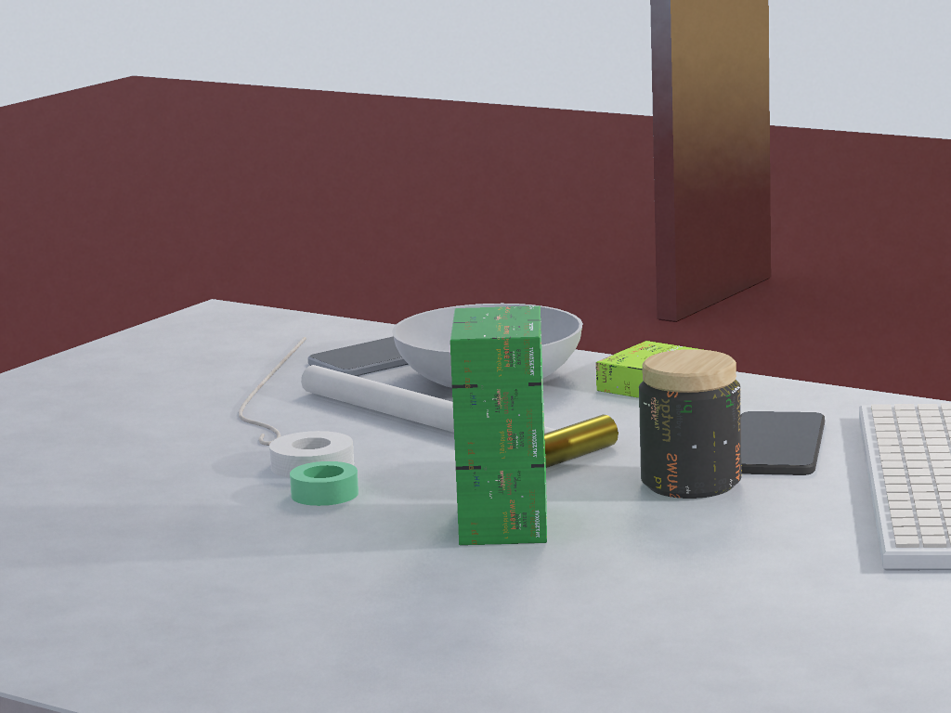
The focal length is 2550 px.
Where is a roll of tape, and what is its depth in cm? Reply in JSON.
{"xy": [309, 450], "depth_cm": 204.8}
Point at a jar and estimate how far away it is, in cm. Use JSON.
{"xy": [690, 423], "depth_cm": 193.3}
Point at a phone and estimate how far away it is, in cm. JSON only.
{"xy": [780, 442], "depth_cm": 205.5}
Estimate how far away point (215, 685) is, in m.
1.638
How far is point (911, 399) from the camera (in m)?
2.183
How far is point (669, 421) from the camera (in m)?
1.938
